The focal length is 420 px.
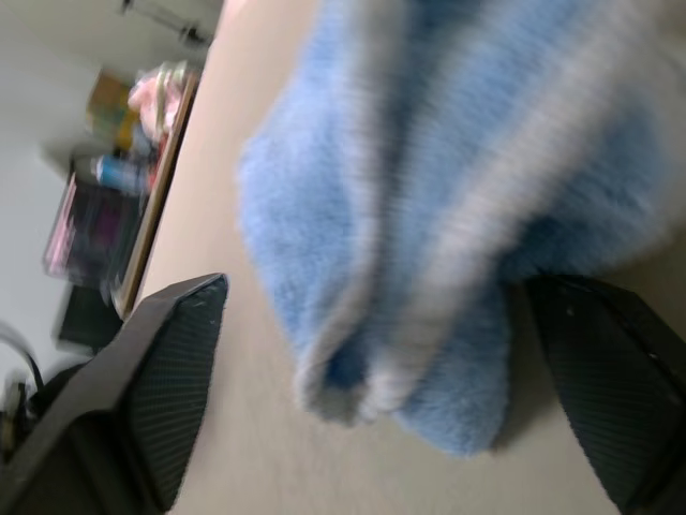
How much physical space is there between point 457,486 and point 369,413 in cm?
3.7

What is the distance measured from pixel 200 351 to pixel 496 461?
0.07 m

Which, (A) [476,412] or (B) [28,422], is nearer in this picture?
(A) [476,412]

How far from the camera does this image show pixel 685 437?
57 mm

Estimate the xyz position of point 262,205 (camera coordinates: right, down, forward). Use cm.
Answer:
(-2.3, -1.6, 13.1)

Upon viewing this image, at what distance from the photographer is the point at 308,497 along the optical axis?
0.17 metres

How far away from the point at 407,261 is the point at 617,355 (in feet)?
0.12

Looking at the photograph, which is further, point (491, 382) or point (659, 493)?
point (491, 382)

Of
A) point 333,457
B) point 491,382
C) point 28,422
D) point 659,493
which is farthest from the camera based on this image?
point 28,422

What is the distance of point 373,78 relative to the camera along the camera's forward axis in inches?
3.03

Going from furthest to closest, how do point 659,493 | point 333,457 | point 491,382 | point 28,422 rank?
point 28,422
point 333,457
point 491,382
point 659,493

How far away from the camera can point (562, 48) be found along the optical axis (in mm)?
62

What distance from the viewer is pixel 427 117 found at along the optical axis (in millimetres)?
75

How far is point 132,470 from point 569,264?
8.1cm

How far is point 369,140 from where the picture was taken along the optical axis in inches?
3.10

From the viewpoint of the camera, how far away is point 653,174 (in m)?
0.07

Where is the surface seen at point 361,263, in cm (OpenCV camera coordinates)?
(0.5, 0.1, 8.4)

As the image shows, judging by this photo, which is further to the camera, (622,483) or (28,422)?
(28,422)

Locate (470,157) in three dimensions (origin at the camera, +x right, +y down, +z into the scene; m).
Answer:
(0.022, -0.016, 0.069)

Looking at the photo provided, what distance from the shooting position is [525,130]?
0.06 m

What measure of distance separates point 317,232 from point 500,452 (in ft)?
0.23

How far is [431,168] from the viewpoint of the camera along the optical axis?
74 mm

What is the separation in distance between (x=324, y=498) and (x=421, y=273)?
0.394ft
